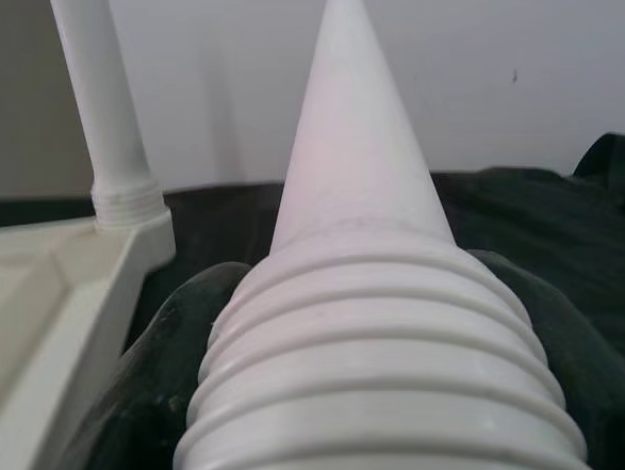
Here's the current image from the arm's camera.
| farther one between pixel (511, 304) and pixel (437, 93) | pixel (437, 93) |
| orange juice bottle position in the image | No orange juice bottle in this image |
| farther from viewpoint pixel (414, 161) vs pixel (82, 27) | pixel (82, 27) |
